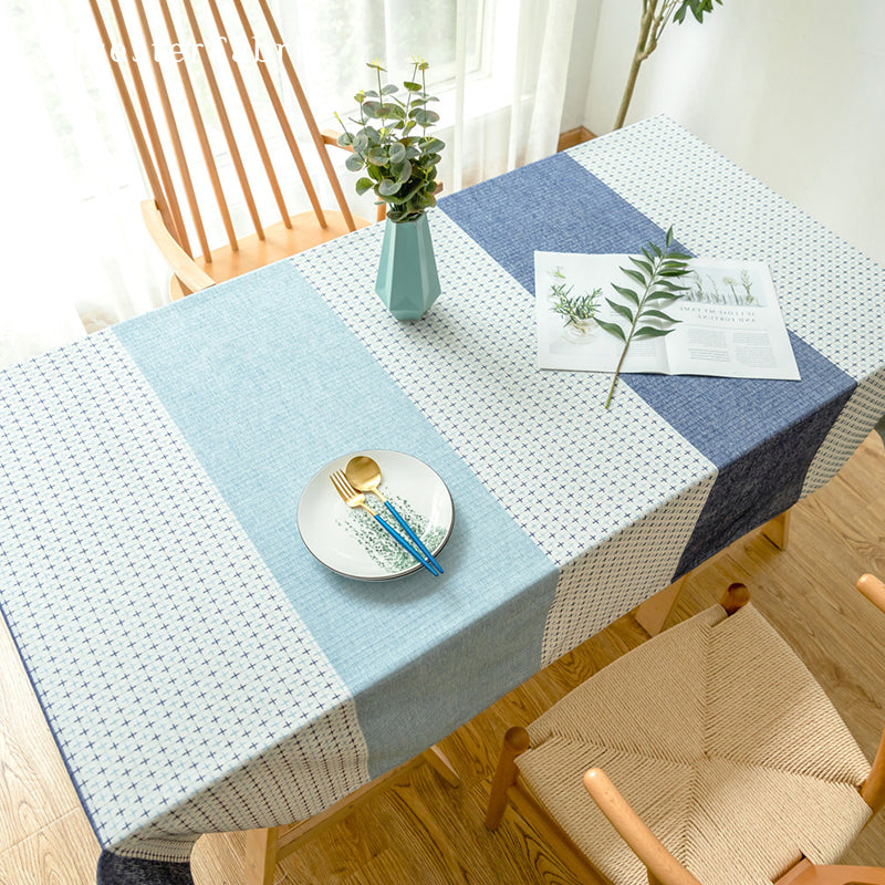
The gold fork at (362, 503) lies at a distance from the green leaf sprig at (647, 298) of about 0.58 metres.
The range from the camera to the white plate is 1.70 metres.
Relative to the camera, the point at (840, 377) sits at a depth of 1.91 metres.
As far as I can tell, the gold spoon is 1.74 metres from the camera.
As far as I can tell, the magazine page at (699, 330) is 1.97 metres from the camera.
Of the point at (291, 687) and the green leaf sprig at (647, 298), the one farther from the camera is the green leaf sprig at (647, 298).
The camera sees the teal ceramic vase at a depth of 1.88 metres.
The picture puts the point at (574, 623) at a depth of 1.80 metres.
